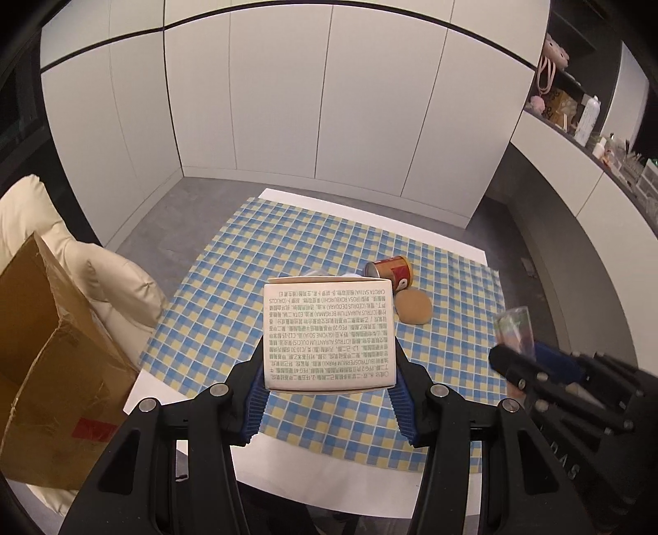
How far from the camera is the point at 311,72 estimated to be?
0.816 m

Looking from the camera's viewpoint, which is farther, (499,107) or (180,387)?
(499,107)

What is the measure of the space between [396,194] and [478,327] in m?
1.012

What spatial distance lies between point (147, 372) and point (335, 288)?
34.3 cm

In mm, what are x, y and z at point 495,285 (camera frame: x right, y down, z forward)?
(349, 17, 441)

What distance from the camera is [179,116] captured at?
1.026 m

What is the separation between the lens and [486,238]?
4.165ft

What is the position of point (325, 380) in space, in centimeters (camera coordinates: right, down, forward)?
(-0.1, 3.6, 8.5)

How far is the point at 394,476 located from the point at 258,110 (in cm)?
136.0

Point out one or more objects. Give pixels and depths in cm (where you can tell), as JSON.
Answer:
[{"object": "open brown cardboard box", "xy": [54, 370]}, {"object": "table", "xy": [362, 489], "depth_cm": 22.3}, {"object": "cream cushion", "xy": [119, 280], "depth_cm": 29.8}]

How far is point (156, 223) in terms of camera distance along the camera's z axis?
108.4 cm

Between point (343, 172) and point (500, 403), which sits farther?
point (343, 172)

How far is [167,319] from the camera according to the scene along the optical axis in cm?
32.9

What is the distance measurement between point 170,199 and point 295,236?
1.191 metres

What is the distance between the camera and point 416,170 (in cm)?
110.1

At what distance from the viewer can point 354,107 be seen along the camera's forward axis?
3.027ft

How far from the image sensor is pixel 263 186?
1.316 metres

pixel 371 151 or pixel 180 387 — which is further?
pixel 371 151
